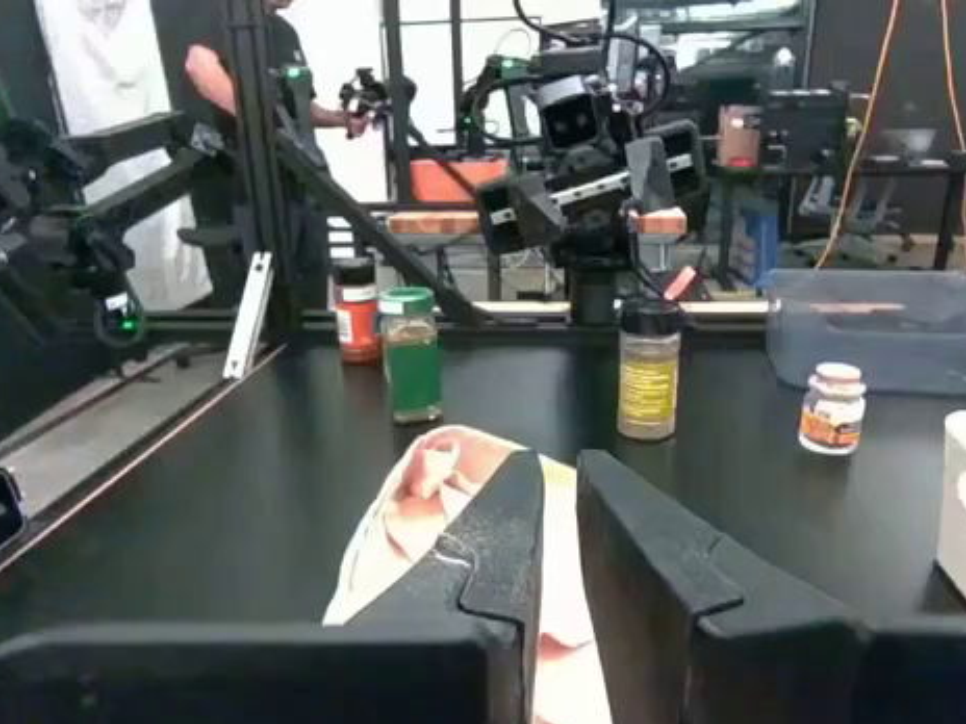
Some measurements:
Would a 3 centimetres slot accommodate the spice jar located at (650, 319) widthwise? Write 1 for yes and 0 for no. 0
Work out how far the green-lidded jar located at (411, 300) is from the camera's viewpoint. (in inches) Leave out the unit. 21.4
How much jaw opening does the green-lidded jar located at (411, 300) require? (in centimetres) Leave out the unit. 4.4
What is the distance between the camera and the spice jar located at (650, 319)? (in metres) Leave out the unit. 0.503
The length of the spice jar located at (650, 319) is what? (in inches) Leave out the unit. 4.3
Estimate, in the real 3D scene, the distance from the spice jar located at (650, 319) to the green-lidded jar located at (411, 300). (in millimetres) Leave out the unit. 188
